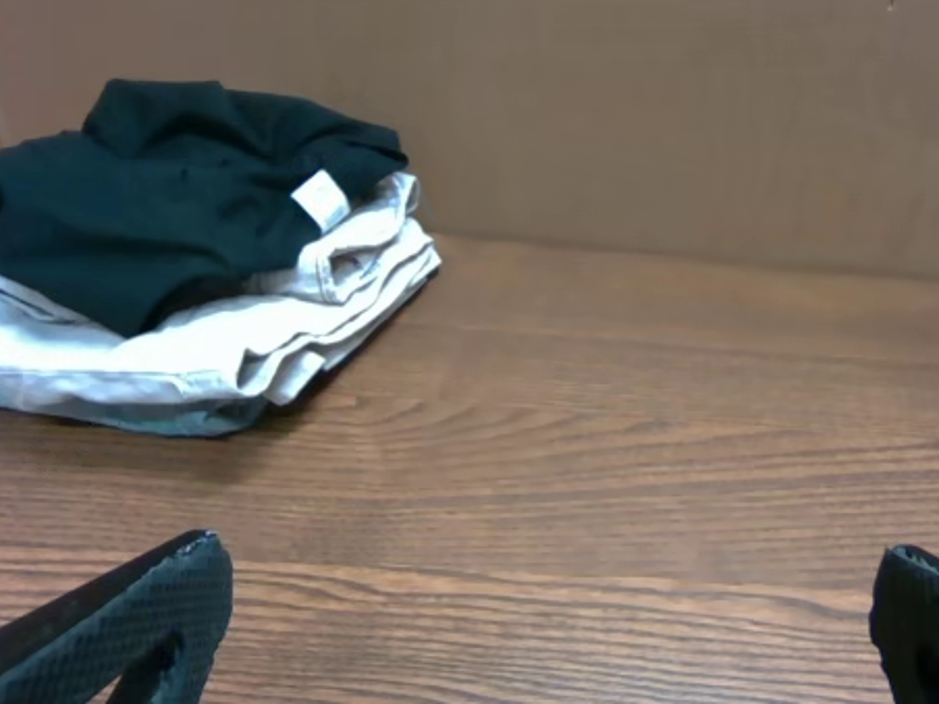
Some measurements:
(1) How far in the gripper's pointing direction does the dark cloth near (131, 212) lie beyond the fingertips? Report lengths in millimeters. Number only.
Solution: 257
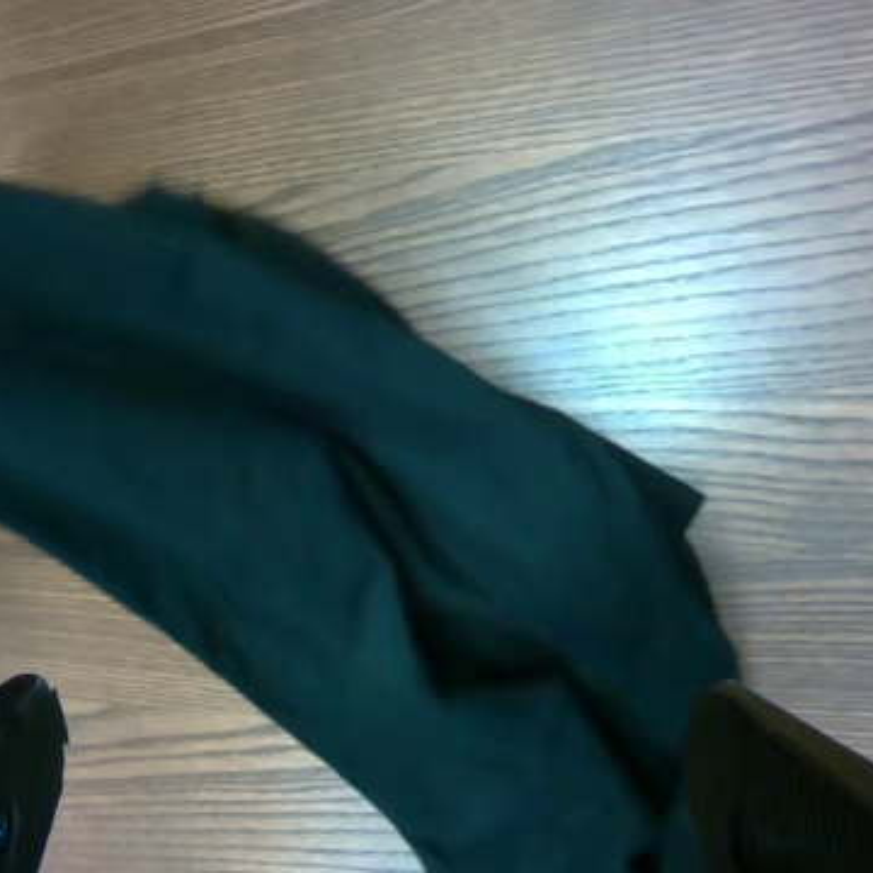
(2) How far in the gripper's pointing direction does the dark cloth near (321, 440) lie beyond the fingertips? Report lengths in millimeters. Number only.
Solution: 271
